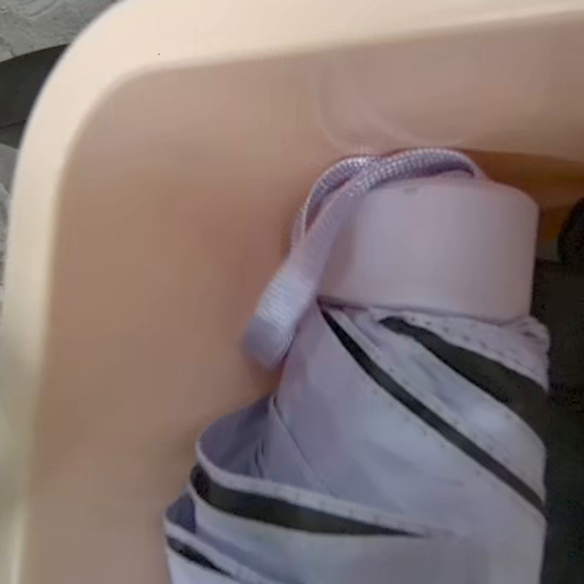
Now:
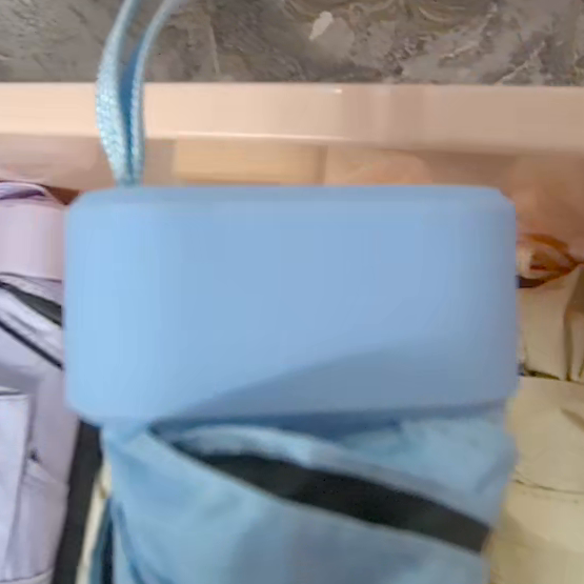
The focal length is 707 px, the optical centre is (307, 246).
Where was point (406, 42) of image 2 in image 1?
out of view
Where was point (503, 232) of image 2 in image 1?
moved
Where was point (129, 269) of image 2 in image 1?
moved
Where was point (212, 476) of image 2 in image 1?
moved
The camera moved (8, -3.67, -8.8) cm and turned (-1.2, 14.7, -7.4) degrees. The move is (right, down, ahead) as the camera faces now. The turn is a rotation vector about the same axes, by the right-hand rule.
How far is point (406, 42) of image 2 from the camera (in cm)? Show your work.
Match in image 1: out of view, so can't triangulate
Depth by eye: about 28.7 cm
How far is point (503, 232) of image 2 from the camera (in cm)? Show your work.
Match in image 1: it moved, so can't triangulate
Depth by eye: about 7.8 cm
